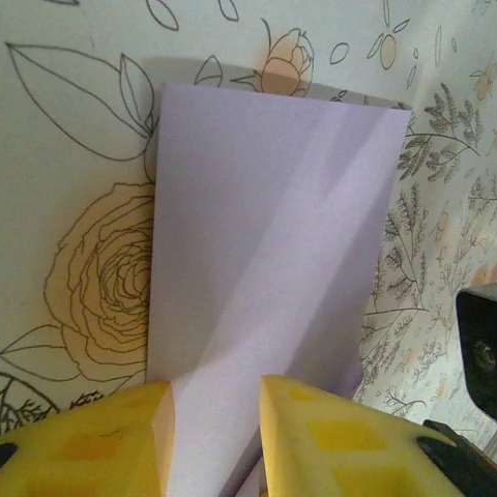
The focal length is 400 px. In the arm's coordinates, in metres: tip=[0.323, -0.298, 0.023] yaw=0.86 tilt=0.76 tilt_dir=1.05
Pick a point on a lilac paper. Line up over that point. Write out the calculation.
Lilac paper: pixel (273, 185)
Going straight down, the gripper lands at: (196, 383)
Error right in the image ≈ 0.023 m
Error up in the image ≈ 0.045 m
Image right, in the arm's axes = (cos(yaw), sin(yaw)) = (cos(0.86), sin(0.86)) = (0.652, 0.758)
Image up, in the arm's axes = (-sin(yaw), cos(yaw)) = (-0.758, 0.652)
Move = error right · image right + error up · image up = 0.023 · (0.652, 0.758) + 0.045 · (-0.758, 0.652) = (-0.019, 0.047) m
Goal = tip + move = (0.323, -0.298) + (-0.019, 0.047) = (0.304, -0.251) m
Distance to move = √((-0.019)² + 0.047²) = 0.051 m
Lined up before moving (within 0.02 m)? 0.051 ≥ 0.02, so no
